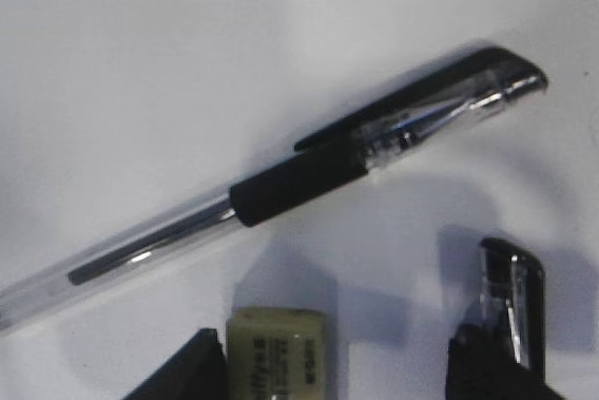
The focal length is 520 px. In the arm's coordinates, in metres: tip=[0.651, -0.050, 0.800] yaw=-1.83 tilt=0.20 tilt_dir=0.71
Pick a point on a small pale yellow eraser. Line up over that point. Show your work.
Small pale yellow eraser: pixel (279, 383)
Where the gripper would land: (334, 341)
Error right in the picture ≈ -0.012 m
Error up in the picture ≈ -0.006 m
Picture right, in the arm's axes = (cos(yaw), sin(yaw)) = (cos(-1.83), sin(-1.83)) = (-0.256, -0.967)
Picture up, in the arm's axes = (-sin(yaw), cos(yaw)) = (0.967, -0.256)
Move = error right × picture right + error up × picture up = -0.012 × (-0.256, -0.967) + (-0.006) × (0.967, -0.256) = (-0.003, 0.013) m
Goal = tip + move = (0.651, -0.050) + (-0.003, 0.013) = (0.648, -0.037) m
Length of the move = √((-0.003)² + 0.013²) = 0.013 m
Lined up to begin with (within 0.02 m)? 0.013 < 0.02, so yes
